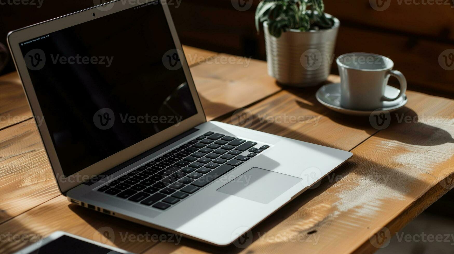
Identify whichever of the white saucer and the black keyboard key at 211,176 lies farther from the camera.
The white saucer
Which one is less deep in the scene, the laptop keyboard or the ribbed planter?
The laptop keyboard
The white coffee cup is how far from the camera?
Around 108.2 cm
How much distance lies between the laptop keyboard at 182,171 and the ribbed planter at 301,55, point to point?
Around 40.3 cm
